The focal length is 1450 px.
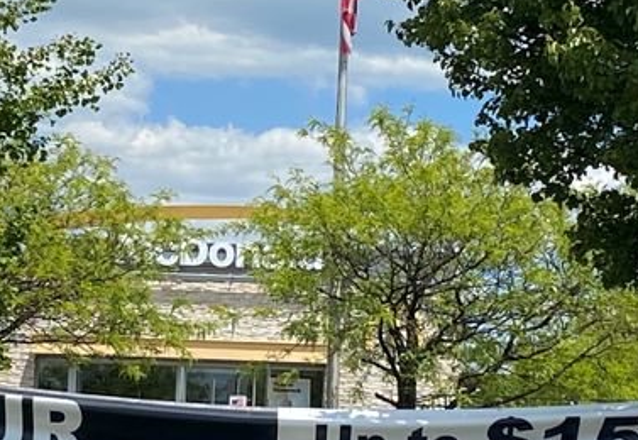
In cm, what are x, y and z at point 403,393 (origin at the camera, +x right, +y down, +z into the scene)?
(120, 247, 2063)

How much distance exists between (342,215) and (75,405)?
37.1 ft

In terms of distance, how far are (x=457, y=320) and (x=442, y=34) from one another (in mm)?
10982

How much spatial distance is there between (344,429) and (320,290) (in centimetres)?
1200

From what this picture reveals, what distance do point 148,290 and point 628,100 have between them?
14521mm

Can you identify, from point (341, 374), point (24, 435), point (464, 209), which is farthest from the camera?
point (341, 374)

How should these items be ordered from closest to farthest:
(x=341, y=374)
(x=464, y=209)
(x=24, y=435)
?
1. (x=24, y=435)
2. (x=464, y=209)
3. (x=341, y=374)

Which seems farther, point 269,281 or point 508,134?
point 269,281

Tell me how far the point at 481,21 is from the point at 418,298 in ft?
37.2

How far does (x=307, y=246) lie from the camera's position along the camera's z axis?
20766mm

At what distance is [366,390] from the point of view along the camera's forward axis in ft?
103

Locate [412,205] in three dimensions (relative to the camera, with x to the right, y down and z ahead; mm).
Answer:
(1276, -197, 19917)

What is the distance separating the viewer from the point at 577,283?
2000 cm

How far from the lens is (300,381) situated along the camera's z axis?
3269 centimetres

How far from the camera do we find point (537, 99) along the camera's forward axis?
31.0 feet

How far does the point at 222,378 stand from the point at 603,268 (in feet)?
84.0

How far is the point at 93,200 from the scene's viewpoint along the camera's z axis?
869 inches

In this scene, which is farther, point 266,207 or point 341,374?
point 341,374

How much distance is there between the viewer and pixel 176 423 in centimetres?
918

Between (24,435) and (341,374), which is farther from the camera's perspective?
(341,374)

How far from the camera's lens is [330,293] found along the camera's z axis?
2107 cm

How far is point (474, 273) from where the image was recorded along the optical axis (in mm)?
20278

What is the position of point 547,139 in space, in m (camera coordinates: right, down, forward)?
(1.51, -0.53, 9.59)
